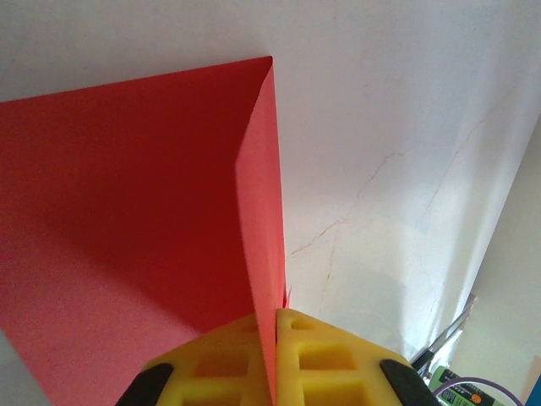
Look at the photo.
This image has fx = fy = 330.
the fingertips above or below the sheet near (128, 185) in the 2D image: Below
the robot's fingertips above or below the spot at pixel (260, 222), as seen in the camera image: Below
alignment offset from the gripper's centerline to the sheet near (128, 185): Left by 41mm; up by 36mm
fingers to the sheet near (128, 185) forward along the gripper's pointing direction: 15mm
